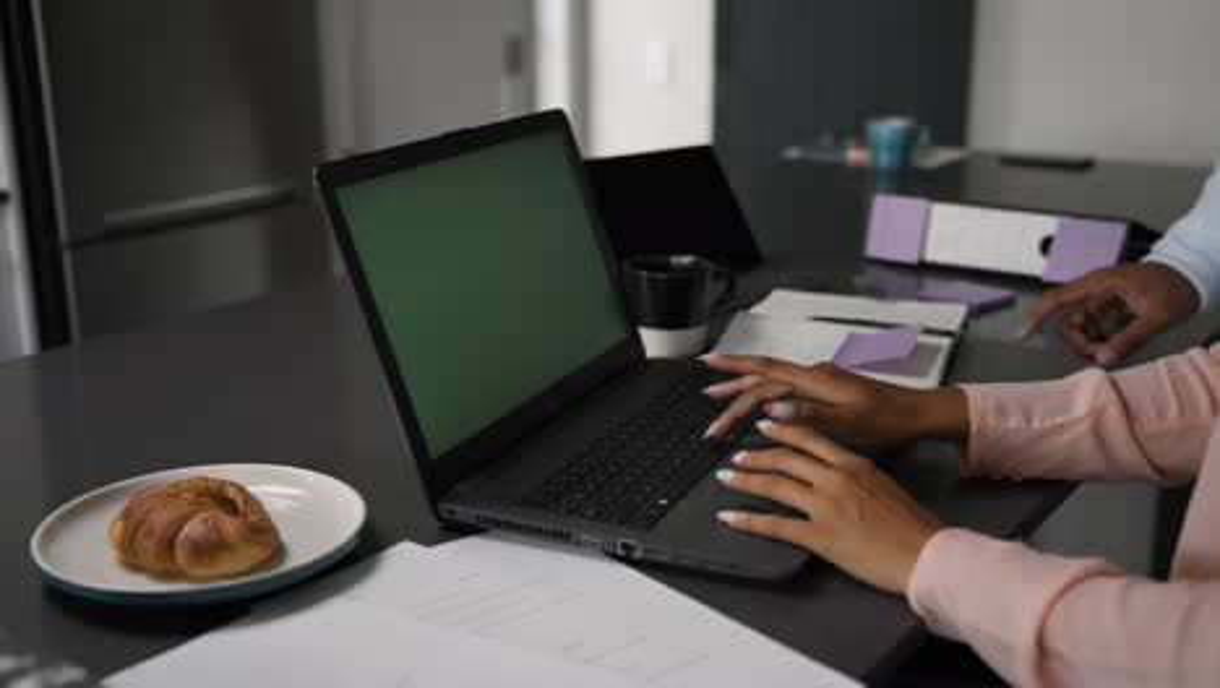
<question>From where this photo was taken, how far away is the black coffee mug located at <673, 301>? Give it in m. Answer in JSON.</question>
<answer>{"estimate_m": 1.798}</answer>
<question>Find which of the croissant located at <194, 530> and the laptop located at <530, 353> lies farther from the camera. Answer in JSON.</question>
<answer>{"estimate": "laptop"}</answer>
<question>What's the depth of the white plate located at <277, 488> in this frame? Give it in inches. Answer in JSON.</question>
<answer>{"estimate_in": 58.6}</answer>
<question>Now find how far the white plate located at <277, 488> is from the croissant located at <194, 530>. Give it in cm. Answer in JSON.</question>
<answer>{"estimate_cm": 15.1}</answer>
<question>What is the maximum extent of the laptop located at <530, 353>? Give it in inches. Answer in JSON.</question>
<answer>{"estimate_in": 17.2}</answer>
